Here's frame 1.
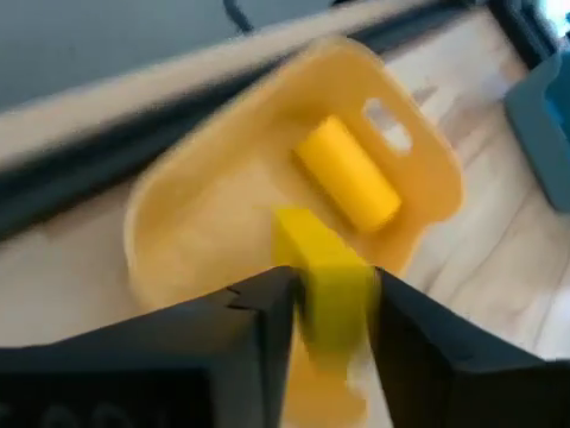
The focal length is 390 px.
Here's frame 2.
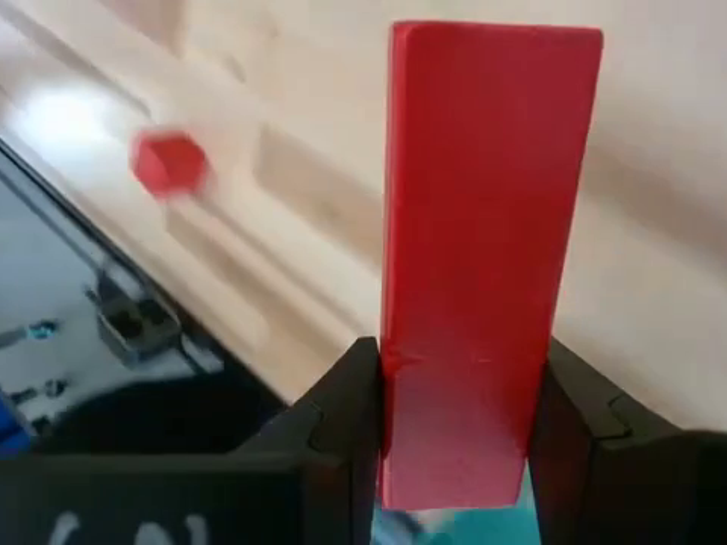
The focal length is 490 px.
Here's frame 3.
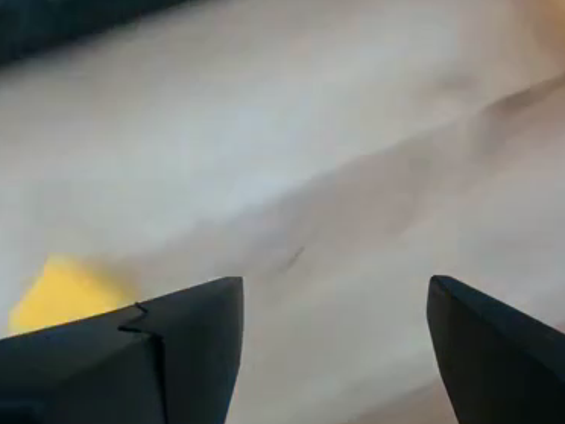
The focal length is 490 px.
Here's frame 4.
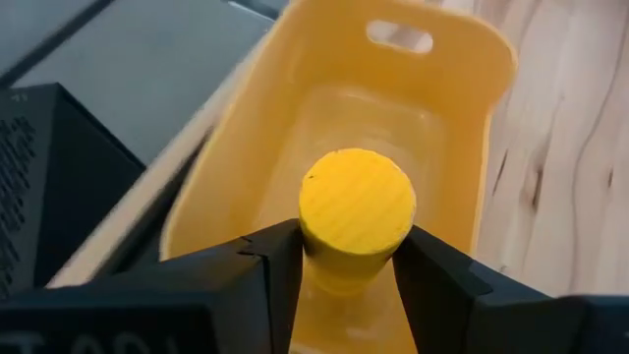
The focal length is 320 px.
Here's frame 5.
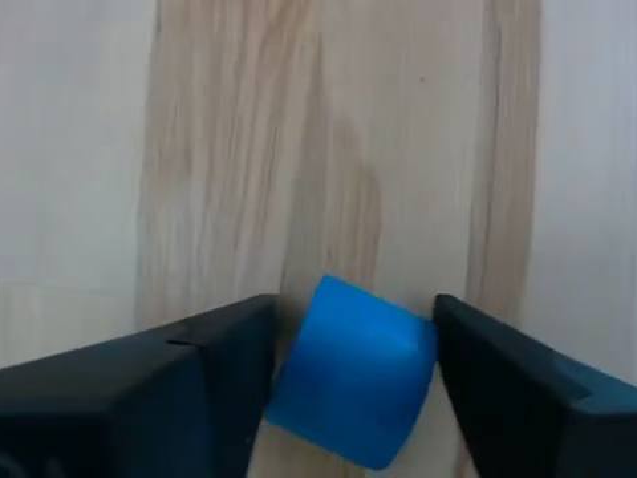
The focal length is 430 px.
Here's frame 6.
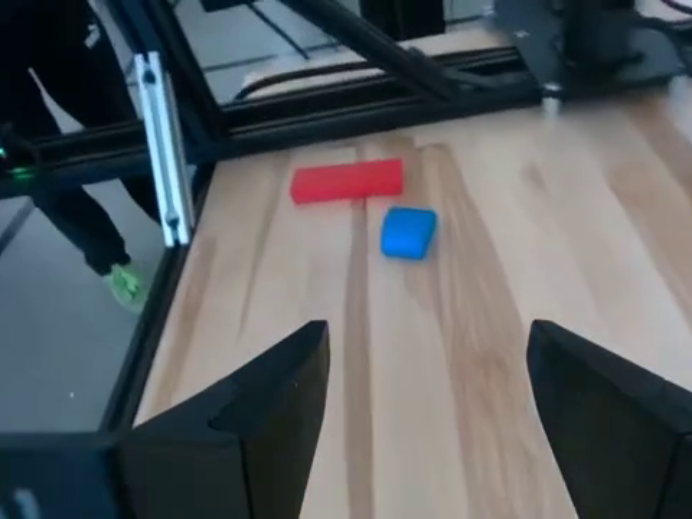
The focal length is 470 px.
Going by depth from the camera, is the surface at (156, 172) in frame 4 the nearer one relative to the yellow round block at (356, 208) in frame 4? no
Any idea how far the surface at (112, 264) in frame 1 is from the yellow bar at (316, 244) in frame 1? Estimated: 9.0 centimeters.
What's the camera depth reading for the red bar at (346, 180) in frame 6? 37.6 centimeters, roughly.
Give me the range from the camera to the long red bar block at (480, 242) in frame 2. 7.5 centimeters.
